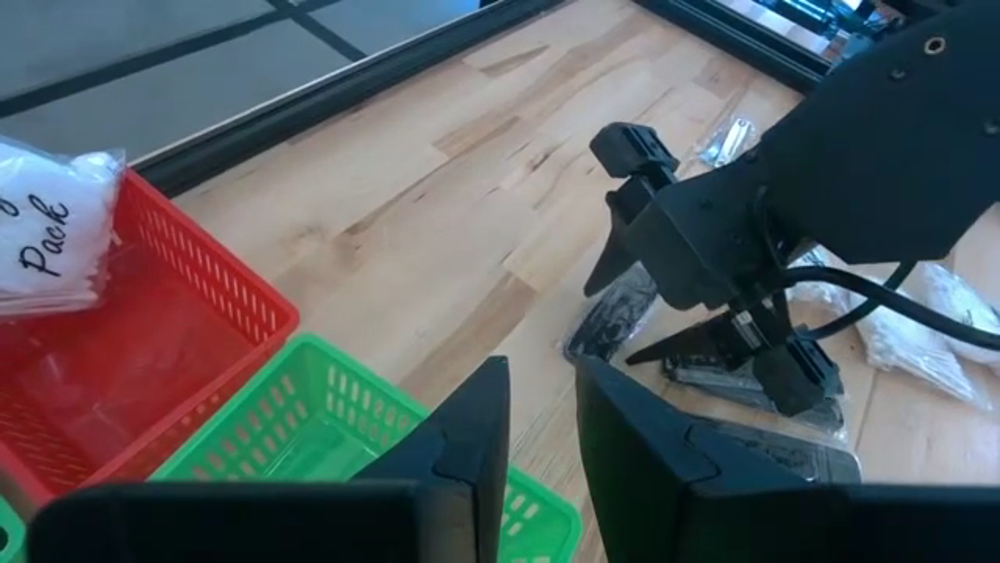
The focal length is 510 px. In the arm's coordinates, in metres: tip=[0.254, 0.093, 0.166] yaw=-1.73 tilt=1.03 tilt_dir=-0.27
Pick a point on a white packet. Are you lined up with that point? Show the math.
White packet: at (47, 227)
Going straight down, the gripper lands at: (456, 548)
Offset right in the picture ≈ -0.202 m
Offset up in the picture ≈ 0.107 m
Picture right, in the arm's axes = (cos(yaw), sin(yaw)) = (cos(-1.73), sin(-1.73)) = (-0.159, -0.987)
Picture up, in the arm's axes = (-sin(yaw), cos(yaw)) = (0.987, -0.159)
Move = offset right * picture right + offset up * picture up = -0.202 * (-0.159, -0.987) + 0.107 * (0.987, -0.159) = (0.138, 0.182) m
Goal = tip + move = (0.254, 0.093) + (0.138, 0.182) = (0.392, 0.275) m
Distance to move = sqrt(0.138^2 + 0.182^2) = 0.228 m
Lined up (within 0.02 m)? 0.228 >= 0.02, so no
